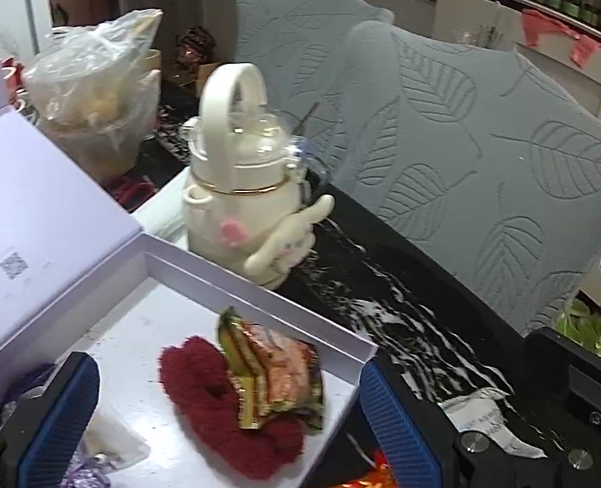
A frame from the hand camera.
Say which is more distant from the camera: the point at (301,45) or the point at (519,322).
The point at (301,45).
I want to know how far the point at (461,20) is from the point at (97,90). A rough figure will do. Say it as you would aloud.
One hundred fifty-three centimetres.
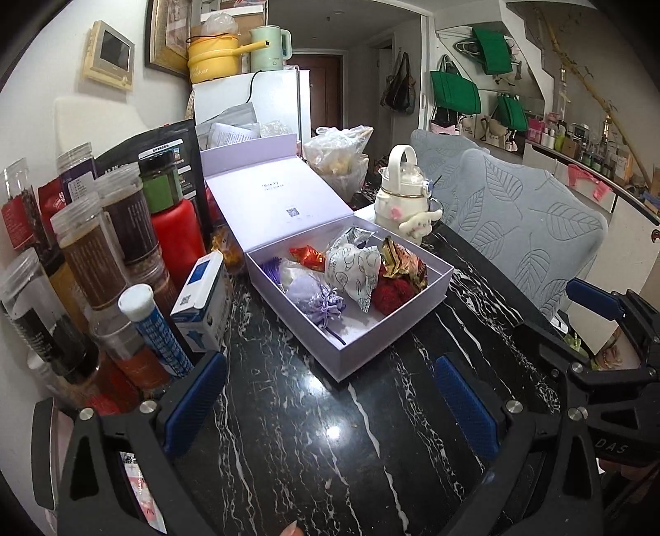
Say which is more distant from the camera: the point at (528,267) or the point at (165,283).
The point at (528,267).
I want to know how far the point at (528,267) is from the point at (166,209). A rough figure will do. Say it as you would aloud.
Sixty-seven centimetres.
